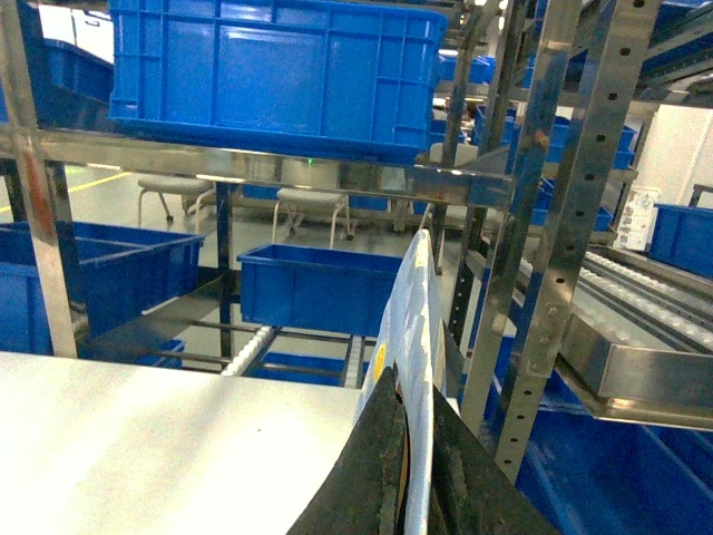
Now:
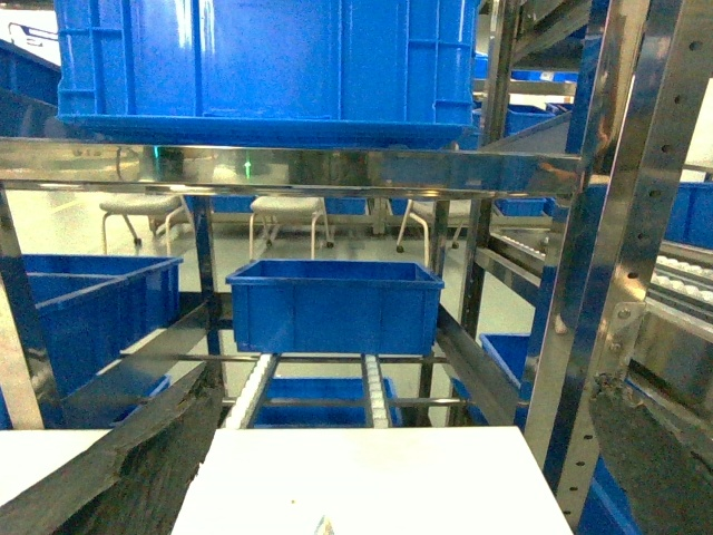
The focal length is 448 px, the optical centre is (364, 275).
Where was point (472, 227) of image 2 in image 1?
[466, 231]
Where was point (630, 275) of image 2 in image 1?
[558, 280]
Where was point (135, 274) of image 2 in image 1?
[160, 246]
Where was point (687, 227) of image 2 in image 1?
[673, 248]
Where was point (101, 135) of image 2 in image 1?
[140, 133]
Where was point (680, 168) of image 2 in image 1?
[601, 194]
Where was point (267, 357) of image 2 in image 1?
[267, 328]
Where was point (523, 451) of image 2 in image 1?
hidden
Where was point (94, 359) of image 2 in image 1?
[120, 313]
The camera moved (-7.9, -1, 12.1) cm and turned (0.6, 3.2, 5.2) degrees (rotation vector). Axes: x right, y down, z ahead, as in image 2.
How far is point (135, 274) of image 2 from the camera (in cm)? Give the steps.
Same point in image 1: (160, 246)
Lens distortion: small
Corrected for the turn = (160, 246) rotated by (-0.6, -3.2, -5.2) degrees = (127, 270)
Parallax in x = 127 − 135 = -8 px, too small to triangulate
Estimated depth ≈ 97.9 cm
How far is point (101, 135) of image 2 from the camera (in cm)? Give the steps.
Same point in image 1: (140, 133)
Lens distortion: small
Corrected for the turn = (140, 133) rotated by (-0.6, -3.2, -5.2) degrees = (96, 156)
Parallax in y = 156 − 135 = 21 px
Pixels from centre = 156 − 275 = -119 px
Depth = (focal length × move down − pixels from centre × move ahead) ÷ parallax = (448 × (-1) − (-119) × 12.1) ÷ 21 = (-448 − (-1439.9)) ÷ 21 = 991.9 ÷ 21 = 47.2 cm
